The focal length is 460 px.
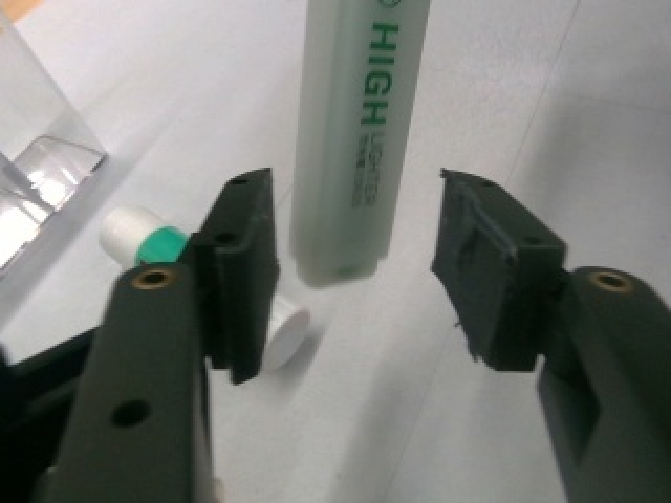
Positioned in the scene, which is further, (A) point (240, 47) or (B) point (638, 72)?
(A) point (240, 47)

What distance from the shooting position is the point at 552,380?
0.272ft

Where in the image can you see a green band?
(158, 239)

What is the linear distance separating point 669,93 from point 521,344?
0.203m

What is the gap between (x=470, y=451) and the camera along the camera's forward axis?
0.147m

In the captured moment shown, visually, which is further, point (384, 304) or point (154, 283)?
point (384, 304)

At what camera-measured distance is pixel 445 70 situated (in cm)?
25.1

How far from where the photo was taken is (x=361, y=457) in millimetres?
150

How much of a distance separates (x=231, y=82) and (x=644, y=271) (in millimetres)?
231

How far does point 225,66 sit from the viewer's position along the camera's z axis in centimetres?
28.0

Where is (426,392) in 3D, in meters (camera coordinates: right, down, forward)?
(0.032, 0.049, 0.159)

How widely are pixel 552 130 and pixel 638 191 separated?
0.047 metres

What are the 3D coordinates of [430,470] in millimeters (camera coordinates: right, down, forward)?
(31, 70, 146)

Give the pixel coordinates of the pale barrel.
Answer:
(355, 135)

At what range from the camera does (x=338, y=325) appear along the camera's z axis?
6.97 inches

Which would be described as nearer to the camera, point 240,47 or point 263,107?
point 263,107

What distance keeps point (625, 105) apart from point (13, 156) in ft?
0.938

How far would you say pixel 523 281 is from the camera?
83 millimetres

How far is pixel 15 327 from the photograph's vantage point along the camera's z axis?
0.196 metres
